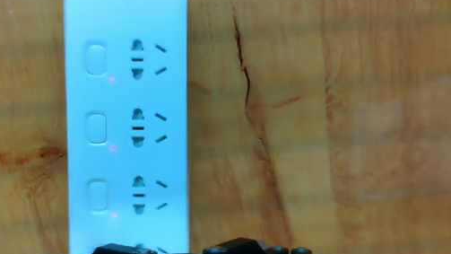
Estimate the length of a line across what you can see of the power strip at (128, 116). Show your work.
Actual size ≈ 7.3 cm
Opposite edges: (67, 117), (185, 116)
Size in pixels = √((185 − 67)² + (117 − 116)²) = 118 px
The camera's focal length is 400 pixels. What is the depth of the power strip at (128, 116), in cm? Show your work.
Distance from the camera = focal length × actual size / size in pixels = 400 × 7.3 / 118 = 24.7 cm
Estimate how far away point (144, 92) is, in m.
0.251
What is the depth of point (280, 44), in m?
0.281
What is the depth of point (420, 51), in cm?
28.7
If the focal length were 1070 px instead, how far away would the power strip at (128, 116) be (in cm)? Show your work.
Distance from the camera = focal length × actual size / size in pixels = 1070 × 7.3 / 118 = 66.2 cm
